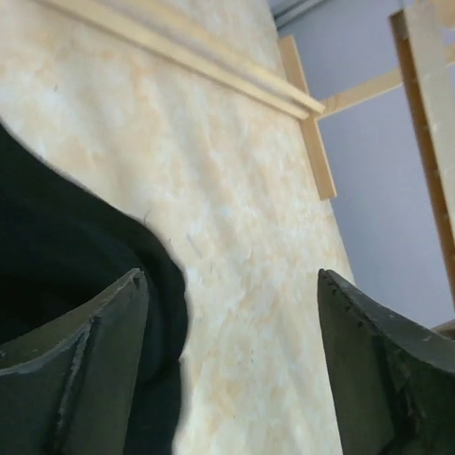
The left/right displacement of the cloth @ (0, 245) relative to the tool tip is 0.114 metres left.
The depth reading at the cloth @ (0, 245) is 0.200 metres.
